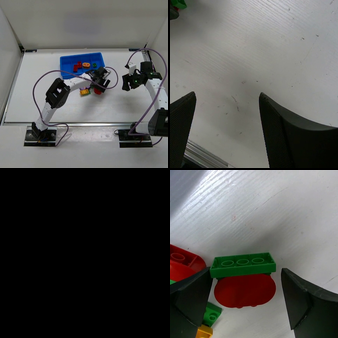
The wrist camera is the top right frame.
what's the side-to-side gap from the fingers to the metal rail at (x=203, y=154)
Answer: 6.2 cm to the left
